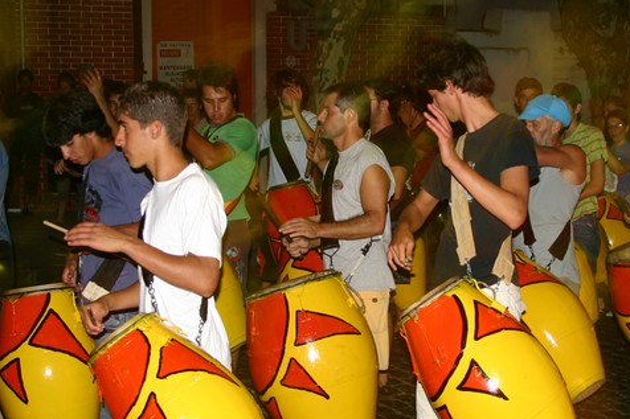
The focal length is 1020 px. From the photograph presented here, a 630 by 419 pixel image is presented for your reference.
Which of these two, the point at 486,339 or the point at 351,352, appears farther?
the point at 351,352

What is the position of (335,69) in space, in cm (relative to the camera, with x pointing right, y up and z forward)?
(25, 170, 1230)

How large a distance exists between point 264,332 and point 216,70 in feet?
8.97

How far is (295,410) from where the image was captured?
5.06 metres

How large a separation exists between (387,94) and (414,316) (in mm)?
3546

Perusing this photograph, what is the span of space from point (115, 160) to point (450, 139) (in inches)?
70.3

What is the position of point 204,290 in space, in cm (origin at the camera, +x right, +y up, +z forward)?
(-42, -31, 388)

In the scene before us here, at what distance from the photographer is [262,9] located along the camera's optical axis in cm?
1723

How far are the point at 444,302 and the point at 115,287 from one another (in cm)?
160

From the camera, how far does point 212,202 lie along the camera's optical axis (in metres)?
4.01

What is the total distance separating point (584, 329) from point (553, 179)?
44.8 inches

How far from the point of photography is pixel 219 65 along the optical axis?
7265mm

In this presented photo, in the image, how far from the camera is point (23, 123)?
14858 mm

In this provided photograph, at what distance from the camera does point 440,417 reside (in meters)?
4.33

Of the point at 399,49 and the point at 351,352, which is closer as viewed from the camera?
the point at 351,352

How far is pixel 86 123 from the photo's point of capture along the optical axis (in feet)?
16.7

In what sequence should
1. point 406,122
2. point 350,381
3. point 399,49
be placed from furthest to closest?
point 399,49, point 406,122, point 350,381

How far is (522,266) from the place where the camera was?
5.61 metres

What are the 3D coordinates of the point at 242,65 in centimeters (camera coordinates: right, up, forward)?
(-121, 243, 1718)

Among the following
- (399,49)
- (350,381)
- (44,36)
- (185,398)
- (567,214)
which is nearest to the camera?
(185,398)

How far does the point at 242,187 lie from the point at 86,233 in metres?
2.90

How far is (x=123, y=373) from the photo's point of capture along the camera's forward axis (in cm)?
393

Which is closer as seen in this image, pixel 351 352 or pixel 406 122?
pixel 351 352
